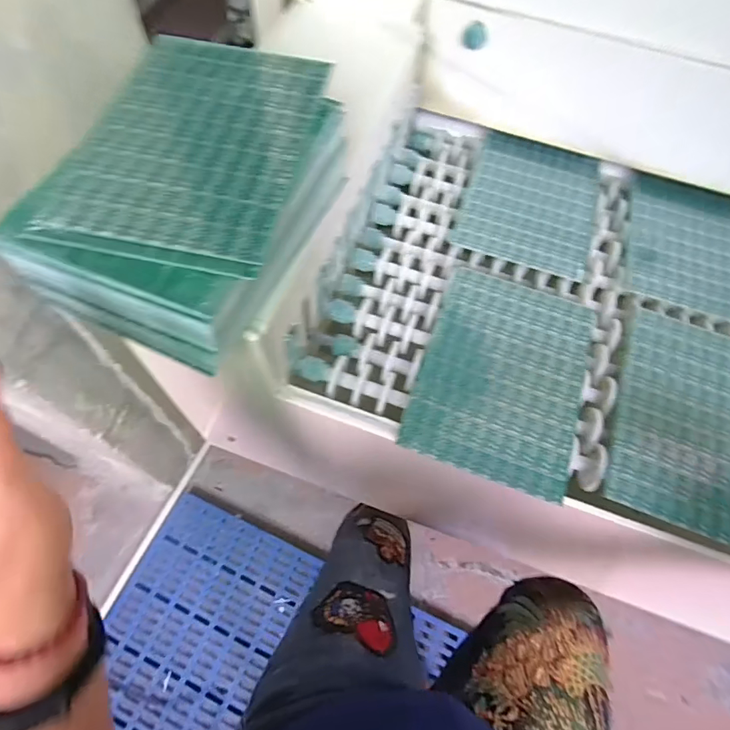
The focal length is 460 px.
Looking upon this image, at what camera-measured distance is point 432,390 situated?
40.7 centimetres

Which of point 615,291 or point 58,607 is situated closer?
point 58,607

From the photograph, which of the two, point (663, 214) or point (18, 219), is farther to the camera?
point (663, 214)

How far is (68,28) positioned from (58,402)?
1.634 ft

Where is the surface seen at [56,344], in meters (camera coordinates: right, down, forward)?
(-0.447, -0.030, 0.672)

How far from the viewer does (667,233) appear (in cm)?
51.7

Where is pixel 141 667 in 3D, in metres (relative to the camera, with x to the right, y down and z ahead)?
(-0.513, 0.695, 1.067)

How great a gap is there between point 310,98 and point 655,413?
38.7cm

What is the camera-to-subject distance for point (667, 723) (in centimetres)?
112.5

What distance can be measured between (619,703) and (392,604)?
3.340ft

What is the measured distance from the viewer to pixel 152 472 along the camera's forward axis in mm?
1109

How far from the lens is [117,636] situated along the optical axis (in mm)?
1081

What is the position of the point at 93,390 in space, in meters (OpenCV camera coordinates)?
(-0.464, 0.044, 0.794)

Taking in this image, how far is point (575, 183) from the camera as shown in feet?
1.798

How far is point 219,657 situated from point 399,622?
0.743m

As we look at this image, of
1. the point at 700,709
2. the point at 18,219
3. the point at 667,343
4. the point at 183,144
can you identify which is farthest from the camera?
the point at 700,709

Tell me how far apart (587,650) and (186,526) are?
0.972 metres

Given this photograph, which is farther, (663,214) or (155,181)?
(663,214)

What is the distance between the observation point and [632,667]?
117.9 cm

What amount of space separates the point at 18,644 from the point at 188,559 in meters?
1.049

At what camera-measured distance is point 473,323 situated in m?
0.441

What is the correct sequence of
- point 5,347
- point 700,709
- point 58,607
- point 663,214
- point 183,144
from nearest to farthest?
point 58,607 < point 183,144 < point 663,214 < point 5,347 < point 700,709

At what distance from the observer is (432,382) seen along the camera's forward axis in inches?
16.14
